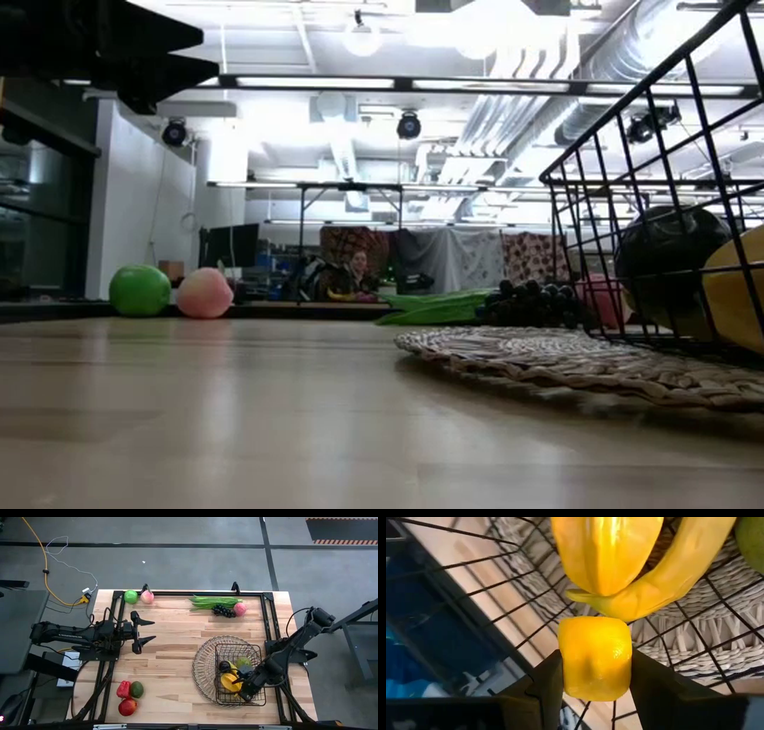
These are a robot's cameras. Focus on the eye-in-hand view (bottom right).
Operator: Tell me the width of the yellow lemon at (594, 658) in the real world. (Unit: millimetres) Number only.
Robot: 33
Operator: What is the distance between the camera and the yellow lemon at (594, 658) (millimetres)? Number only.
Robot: 89
